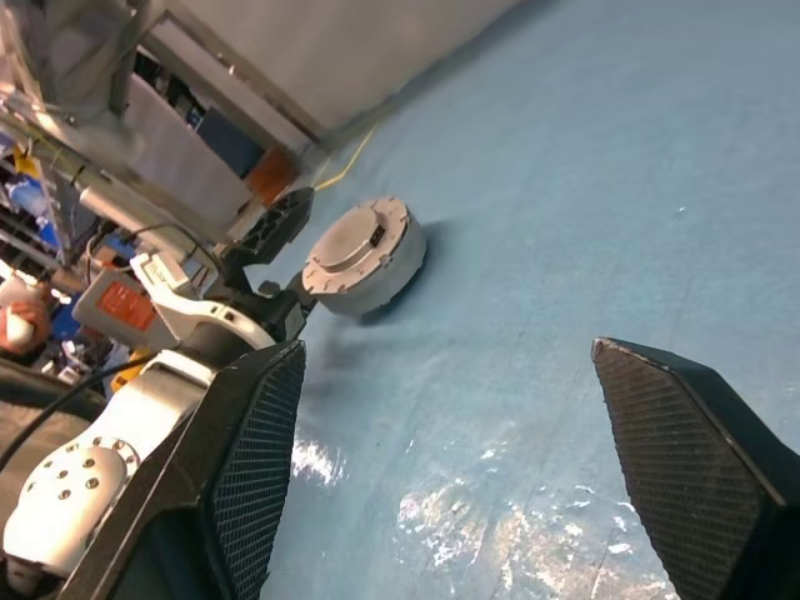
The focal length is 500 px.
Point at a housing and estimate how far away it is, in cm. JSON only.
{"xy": [365, 256], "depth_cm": 34.7}
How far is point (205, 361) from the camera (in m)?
0.28
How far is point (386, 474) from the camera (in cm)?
26.2
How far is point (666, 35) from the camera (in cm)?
33.3
